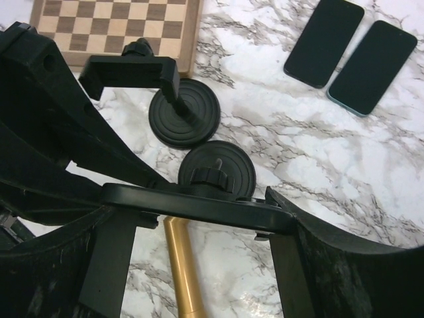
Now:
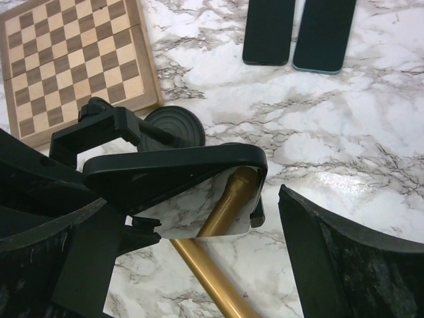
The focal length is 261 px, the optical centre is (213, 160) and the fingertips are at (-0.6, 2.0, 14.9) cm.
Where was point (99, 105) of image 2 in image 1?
[147, 48]
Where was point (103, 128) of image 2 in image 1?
[143, 72]
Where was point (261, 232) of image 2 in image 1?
[236, 234]
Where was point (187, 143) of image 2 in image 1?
[201, 123]
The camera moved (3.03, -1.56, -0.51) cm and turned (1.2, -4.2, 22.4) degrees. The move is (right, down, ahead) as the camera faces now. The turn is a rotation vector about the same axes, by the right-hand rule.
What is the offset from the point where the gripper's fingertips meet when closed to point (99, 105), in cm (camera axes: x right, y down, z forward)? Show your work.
Match in image 1: (147, 48)
Lens distortion: small
With the camera's turn undone = (147, 48) rotated by (-1.2, 4.2, -22.4) degrees = (132, 85)
Disparity in x = 132 - 99 = 33 px
Pixels from centre = 132 - 213 = -81 px
Depth = (focal length · move right - pixels from centre · move ahead) / disparity = (261 · 3.03 - (-81) · (-0.51)) / 33 = (790.83 - 41.31) / 33 = 749.52 / 33 = 22.7 cm
Right of the camera ≈ -10.1 cm
Down from the camera ≈ -4.8 cm
From the fingertips = (right, down, depth) - fingertips = (-10.1, -4.8, 22.7) - (-0.6, 2.0, 14.9) = (-9.5, -6.8, 7.8) cm
Between the fingers? no
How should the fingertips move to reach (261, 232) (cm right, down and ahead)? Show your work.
Match in image 1: (236, 234)
Lens distortion: small
With the camera's turn undone = (236, 234) rotated by (-1.2, 4.2, -22.4) degrees = (283, 222)
Disparity in x = 283 - 261 = 22 px
Pixels from centre = 283 - 213 = 70 px
Depth = (focal length · move right - pixels from centre · move ahead) / disparity = (261 · 3.03 - 70 · (-0.51)) / 22 = (790.83 - (-35.7)) / 22 = 826.53 / 22 = 37.6 cm
Right of the camera = (x - centre x) · depth / focal length = (261 - 213) · 37.6 / 261 = 6.9 cm
Down from the camera = (y - centre y) · depth / focal length = (232 - 160) · 37.6 / 261 = 10.4 cm
From the fingertips = (right, down, depth) - fingertips = (6.9, 10.4, 37.6) - (-0.6, 2.0, 14.9) = (7.5, 8.4, 22.7) cm
Between the fingers? no
